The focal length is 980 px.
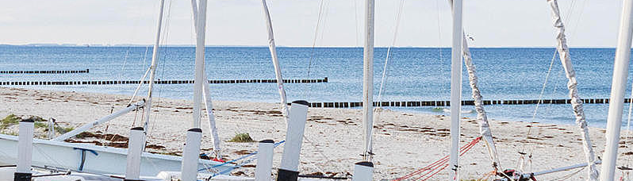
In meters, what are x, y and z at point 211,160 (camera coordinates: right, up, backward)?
(-1.65, -1.10, -15.25)

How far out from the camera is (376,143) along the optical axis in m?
25.7

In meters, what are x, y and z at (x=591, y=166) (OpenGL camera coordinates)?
(3.52, -0.99, -13.16)

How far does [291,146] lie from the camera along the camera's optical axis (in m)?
8.62

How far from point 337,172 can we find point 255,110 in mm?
23181

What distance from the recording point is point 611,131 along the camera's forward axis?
33.1 ft

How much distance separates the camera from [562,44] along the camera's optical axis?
44.6 feet

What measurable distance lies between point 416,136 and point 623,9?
61.9 ft

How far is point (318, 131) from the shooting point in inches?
1112

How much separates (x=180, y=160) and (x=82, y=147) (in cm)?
152

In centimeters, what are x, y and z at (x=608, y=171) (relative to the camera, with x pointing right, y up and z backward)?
(290, -82, -1020)

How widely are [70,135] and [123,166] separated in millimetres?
937

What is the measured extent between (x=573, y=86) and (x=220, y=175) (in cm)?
495

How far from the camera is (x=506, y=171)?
13624mm

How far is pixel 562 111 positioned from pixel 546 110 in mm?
1309

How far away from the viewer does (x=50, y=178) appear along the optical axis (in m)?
11.4

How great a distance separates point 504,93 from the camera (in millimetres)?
72530

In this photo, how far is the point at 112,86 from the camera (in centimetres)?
7269
